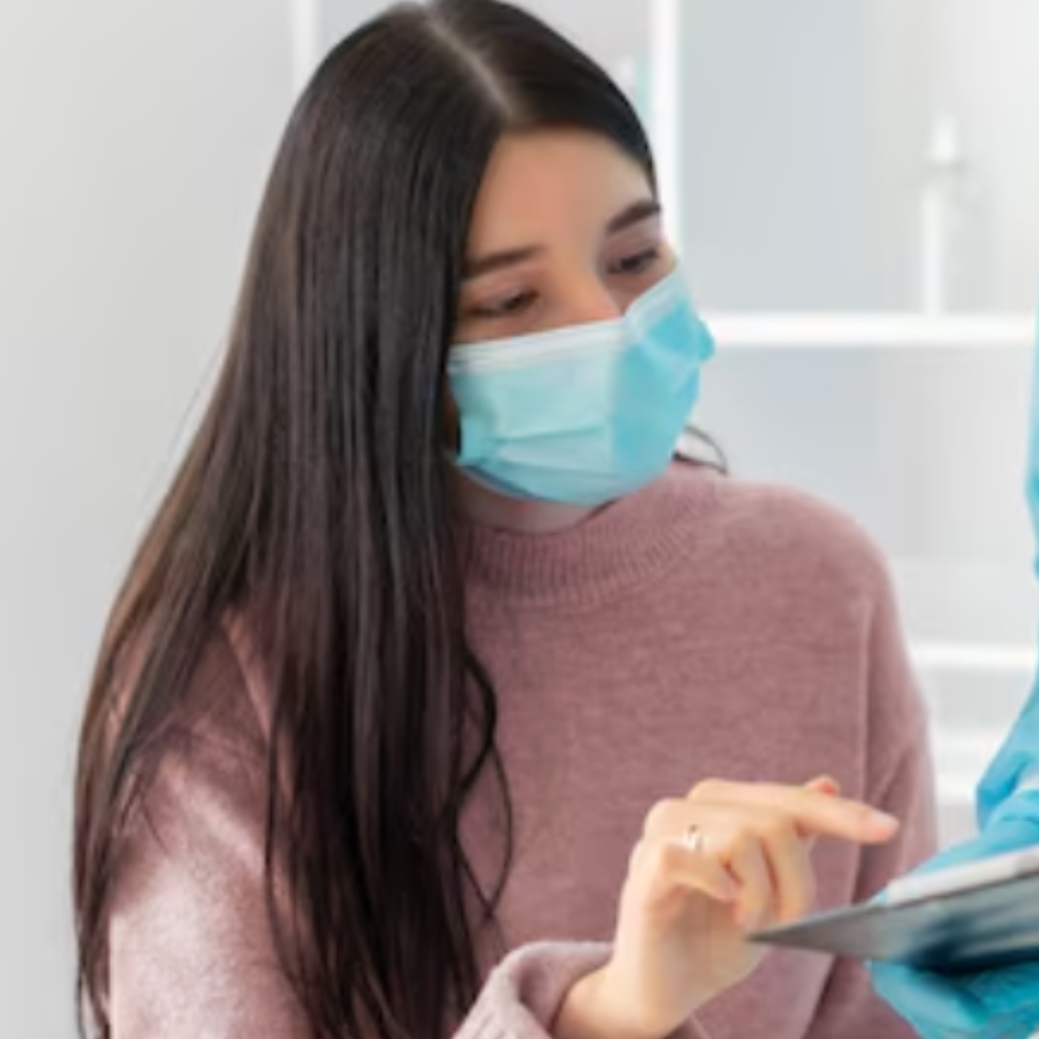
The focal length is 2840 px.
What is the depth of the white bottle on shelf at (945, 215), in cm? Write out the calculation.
Edge pixels: (947, 115), (936, 315)
True span ~ 18.8 cm
Span in the image = sqrt((947 - 936)**2 + (315 - 115)**2) = 200 px
Depth = focal length * true span / span in the image = 2840 * 18.8 / 200 = 267.0 cm
